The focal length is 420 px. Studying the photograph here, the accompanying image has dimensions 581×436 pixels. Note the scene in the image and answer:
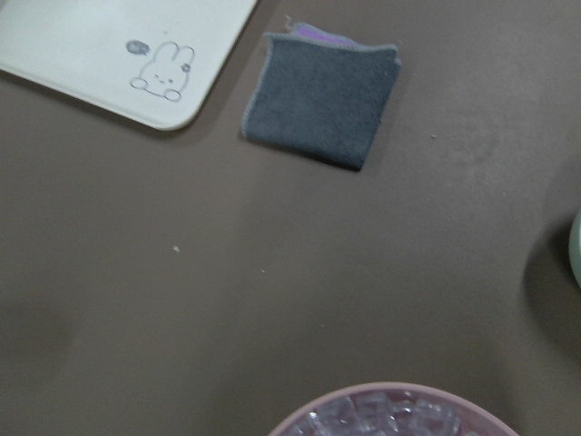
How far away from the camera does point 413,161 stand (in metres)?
0.354

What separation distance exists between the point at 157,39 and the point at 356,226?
0.844ft

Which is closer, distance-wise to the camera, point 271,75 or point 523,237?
point 523,237

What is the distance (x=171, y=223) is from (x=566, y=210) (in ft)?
1.059

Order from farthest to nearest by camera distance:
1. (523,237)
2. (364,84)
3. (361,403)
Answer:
(364,84) > (523,237) > (361,403)

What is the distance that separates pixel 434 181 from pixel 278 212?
0.132 m

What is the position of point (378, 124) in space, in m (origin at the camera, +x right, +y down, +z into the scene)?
(0.074, -0.078, 0.359)

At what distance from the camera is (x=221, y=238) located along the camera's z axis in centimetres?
35.0

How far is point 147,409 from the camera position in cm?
32.3

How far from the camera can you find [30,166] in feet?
1.245

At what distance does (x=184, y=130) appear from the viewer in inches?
14.83

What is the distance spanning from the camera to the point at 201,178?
1.195ft

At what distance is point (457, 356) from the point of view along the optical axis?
315mm

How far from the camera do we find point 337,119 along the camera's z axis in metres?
0.358

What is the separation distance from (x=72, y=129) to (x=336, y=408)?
32.9 cm

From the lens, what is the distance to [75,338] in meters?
0.340

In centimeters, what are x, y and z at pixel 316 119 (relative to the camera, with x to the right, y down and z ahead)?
(2.1, -8.3, 35.9)

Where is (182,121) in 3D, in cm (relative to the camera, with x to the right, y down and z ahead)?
(-9.7, -8.5, 37.3)

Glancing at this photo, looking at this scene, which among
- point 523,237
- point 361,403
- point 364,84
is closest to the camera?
point 361,403

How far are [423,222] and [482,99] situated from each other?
0.405 feet

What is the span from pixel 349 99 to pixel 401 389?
0.764 ft

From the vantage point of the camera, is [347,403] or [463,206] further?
[463,206]
